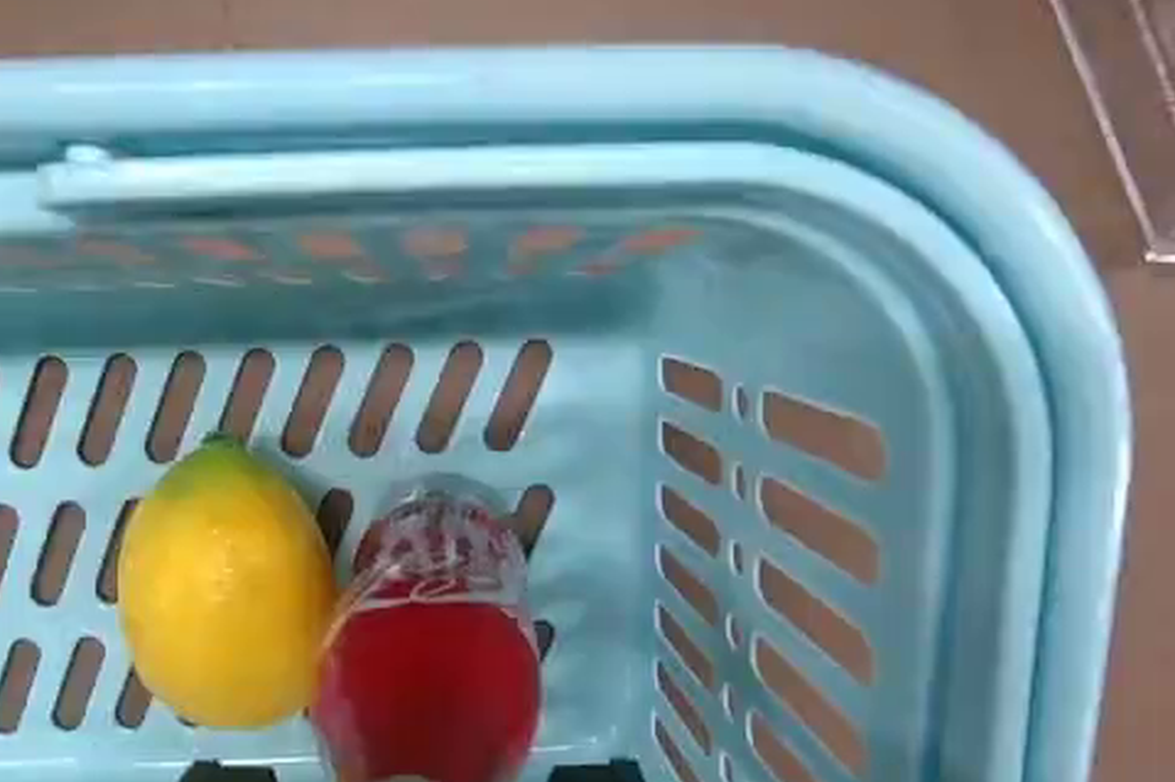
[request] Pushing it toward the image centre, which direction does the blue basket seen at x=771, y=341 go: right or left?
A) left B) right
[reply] A) left
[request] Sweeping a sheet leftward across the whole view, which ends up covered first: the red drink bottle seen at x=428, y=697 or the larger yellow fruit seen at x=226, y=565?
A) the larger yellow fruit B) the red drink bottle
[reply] B) the red drink bottle
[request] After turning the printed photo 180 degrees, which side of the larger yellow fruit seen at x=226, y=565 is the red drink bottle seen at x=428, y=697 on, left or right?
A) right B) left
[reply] B) left
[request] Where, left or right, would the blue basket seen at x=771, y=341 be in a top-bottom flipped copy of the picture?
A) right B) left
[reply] A) right
